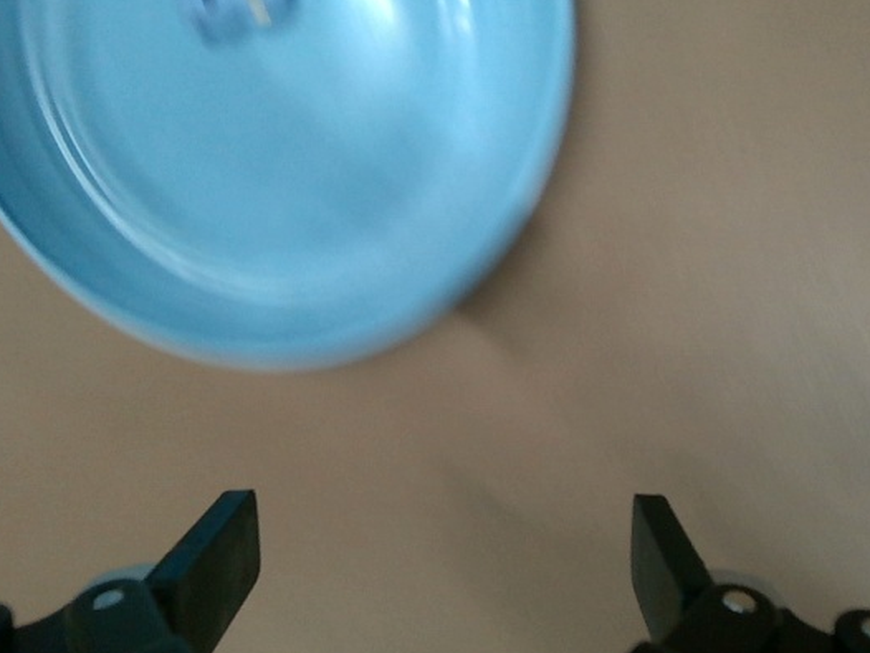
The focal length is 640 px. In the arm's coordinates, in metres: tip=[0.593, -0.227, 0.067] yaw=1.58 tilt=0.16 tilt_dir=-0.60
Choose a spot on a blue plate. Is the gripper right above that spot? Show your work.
Blue plate: at (364, 215)
Spot straight below the gripper: (474, 415)
Offset right in the image ≈ -0.034 m
Offset up in the image ≈ 0.074 m
Image right, in the arm's axes = (cos(yaw), sin(yaw)) = (cos(1.58), sin(1.58)) = (-0.009, 1.000)
Image up, in the arm's axes = (-sin(yaw), cos(yaw)) = (-1.000, -0.009)
Move = offset right × image right + offset up × image up = -0.034 × (-0.009, 1.000) + 0.074 × (-1.000, -0.009) = (-0.074, -0.035) m
New position = tip + move = (0.593, -0.227) + (-0.074, -0.035) = (0.519, -0.262) m
Length of the move = √((-0.074)² + (-0.035)²) = 0.082 m
Lined up (within 0.02 m)? 0.082 ≥ 0.02, so no
